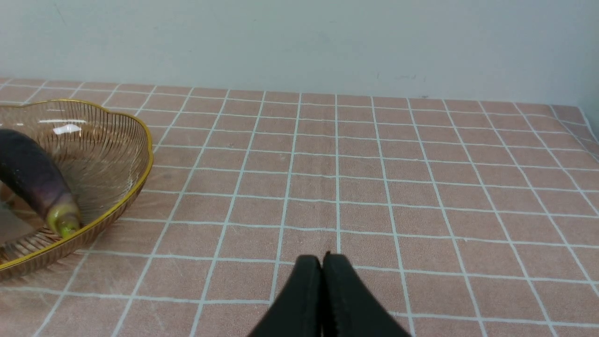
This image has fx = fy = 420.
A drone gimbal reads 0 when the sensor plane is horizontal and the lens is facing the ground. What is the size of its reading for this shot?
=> 54°.
